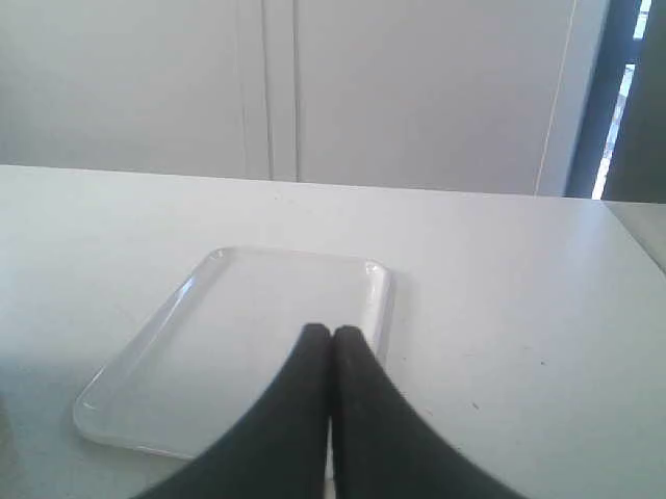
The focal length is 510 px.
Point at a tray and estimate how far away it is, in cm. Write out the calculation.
Pixel: (240, 344)
Edge pixels: (74, 422), (376, 264)
Apparent size = sqrt((376 - 74)**2 + (422 - 264)**2) = 341 px
Actual size ~ 29.9 cm
Distance = focal length * actual size / apparent size = 510 * 29.9 / 341 = 44.7 cm
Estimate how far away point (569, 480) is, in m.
0.307
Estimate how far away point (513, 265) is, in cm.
53.2
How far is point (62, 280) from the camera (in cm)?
52.3
